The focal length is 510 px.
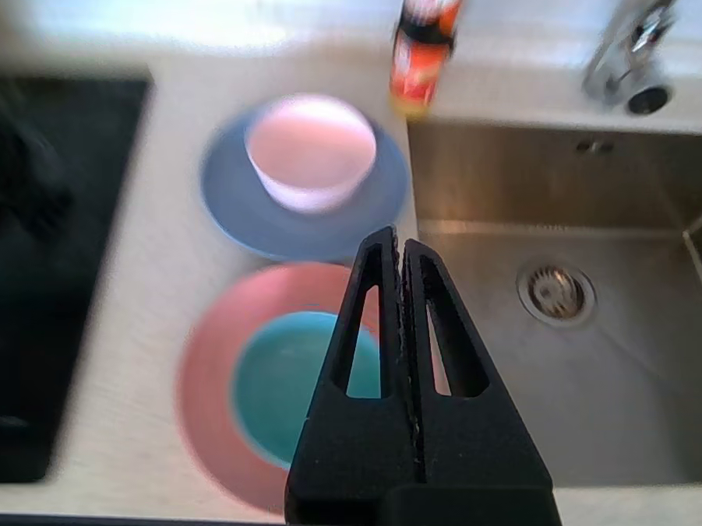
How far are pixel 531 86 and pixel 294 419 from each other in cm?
50.6

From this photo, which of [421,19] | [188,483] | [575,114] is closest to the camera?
[188,483]

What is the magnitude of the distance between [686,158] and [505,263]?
0.269m

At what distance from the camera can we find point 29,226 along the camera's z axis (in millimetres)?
462

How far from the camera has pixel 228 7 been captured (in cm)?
58.7

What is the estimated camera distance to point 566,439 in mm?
633

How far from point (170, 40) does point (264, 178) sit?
0.934ft

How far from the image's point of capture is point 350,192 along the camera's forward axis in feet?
1.575

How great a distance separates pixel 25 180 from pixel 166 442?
299mm

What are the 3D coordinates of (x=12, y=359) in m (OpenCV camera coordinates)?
(-0.272, 0.077, 0.401)

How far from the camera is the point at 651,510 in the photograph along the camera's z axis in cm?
38.1

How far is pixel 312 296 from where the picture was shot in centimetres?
44.0

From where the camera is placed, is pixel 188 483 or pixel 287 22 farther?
pixel 287 22

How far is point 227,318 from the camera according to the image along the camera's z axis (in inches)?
16.33

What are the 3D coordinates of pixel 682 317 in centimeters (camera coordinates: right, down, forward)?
(48.1, 8.0, 73.4)

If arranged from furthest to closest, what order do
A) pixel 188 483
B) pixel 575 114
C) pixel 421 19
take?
pixel 575 114 > pixel 421 19 > pixel 188 483

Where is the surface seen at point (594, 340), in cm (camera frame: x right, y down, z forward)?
(33.9, 10.9, 70.8)

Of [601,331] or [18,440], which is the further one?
[601,331]

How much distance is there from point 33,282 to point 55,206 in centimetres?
8.2

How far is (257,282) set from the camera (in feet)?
1.413

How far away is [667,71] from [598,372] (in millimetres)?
411

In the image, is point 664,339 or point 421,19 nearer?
point 421,19

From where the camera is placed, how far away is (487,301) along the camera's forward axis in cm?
72.9
